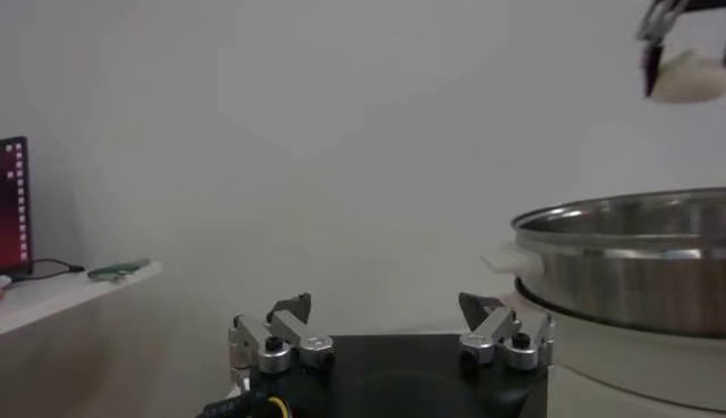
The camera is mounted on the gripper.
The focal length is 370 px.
Question: Is the spot at column 284, row 149 more distant from the camera than 1200 mm?
Answer: No.

Question: Can you tell how far the spot at column 553, row 47 is from the camera? No need to be exact.
Answer: Approximately 648 mm.

Question: how far apart the spot at column 425, row 193 and the spot at column 313, row 218
No need to be exact.
Answer: Approximately 215 mm.

Question: how far away is the spot at column 425, row 193 from the camera in this shot
No need to be exact.
Answer: Approximately 690 mm.

